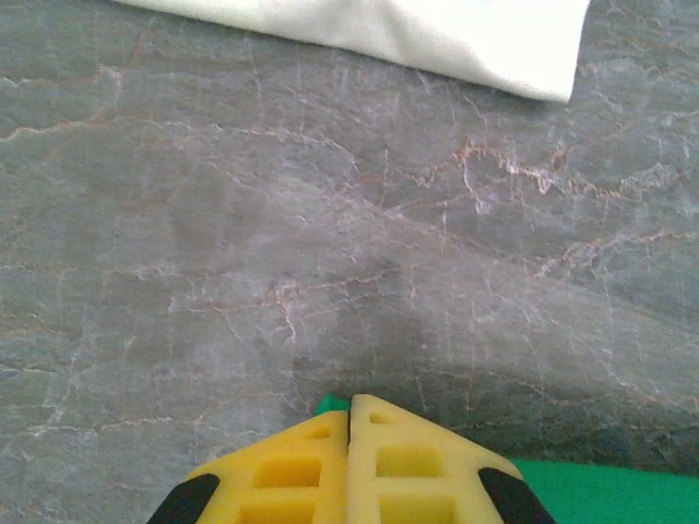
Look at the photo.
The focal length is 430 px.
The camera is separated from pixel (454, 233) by 6 inches.
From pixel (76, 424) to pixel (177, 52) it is 6 inches.
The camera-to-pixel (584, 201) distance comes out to 6 inches.
